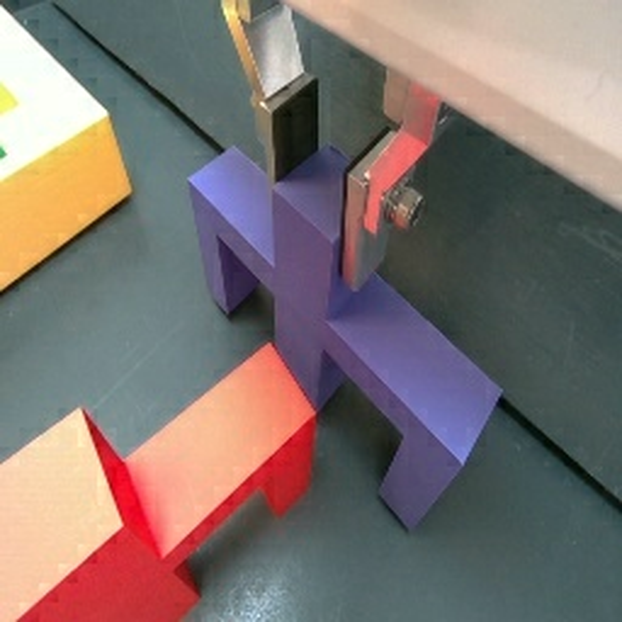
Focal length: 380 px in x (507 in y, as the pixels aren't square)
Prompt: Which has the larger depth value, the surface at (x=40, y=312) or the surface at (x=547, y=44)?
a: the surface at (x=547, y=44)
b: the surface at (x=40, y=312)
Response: b

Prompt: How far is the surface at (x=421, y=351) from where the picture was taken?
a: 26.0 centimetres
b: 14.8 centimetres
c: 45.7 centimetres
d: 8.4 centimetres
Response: b

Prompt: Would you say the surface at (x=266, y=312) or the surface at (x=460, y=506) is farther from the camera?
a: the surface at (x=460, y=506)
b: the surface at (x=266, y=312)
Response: b

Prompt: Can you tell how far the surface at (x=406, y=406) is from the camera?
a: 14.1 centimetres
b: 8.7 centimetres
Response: a

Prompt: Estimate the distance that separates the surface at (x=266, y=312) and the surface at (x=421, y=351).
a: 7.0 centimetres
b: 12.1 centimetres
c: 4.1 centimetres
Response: b

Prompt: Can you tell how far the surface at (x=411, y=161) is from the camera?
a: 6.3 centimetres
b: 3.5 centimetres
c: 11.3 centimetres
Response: c

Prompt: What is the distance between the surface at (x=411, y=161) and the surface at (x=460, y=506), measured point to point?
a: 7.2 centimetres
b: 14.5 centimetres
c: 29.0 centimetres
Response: b

